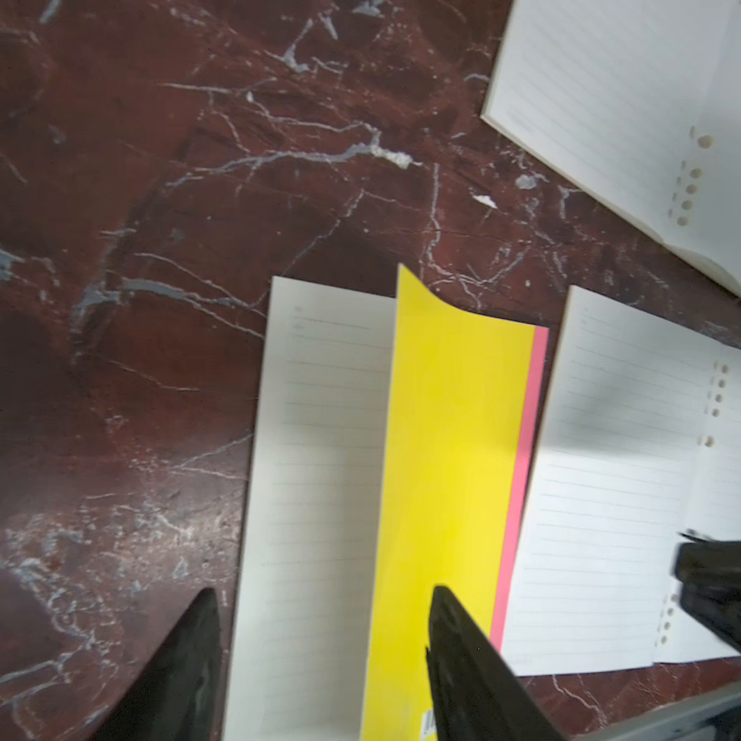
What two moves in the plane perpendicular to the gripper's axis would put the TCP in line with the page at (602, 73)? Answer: 15.0cm right; 12.0cm up
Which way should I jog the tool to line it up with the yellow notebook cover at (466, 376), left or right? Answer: right
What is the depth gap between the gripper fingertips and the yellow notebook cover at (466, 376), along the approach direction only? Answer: approx. 11.9cm
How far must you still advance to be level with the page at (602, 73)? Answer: approx. 20.2cm
